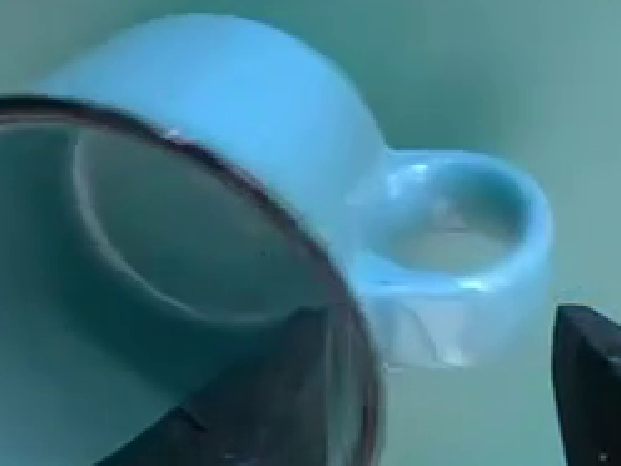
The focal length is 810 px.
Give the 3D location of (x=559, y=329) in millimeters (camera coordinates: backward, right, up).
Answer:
(-105, 33, -13)

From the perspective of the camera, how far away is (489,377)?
243 mm

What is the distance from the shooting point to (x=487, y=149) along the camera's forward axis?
21.3cm

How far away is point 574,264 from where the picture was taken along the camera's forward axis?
0.722 feet

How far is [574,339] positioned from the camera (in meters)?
0.097

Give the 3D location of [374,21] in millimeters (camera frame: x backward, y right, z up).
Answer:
(-206, 17, 54)

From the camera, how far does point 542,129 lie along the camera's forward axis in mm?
206

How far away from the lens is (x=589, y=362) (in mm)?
91

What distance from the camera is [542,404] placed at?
0.796 ft

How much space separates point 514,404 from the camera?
0.245m

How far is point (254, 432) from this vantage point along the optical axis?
7.2 centimetres
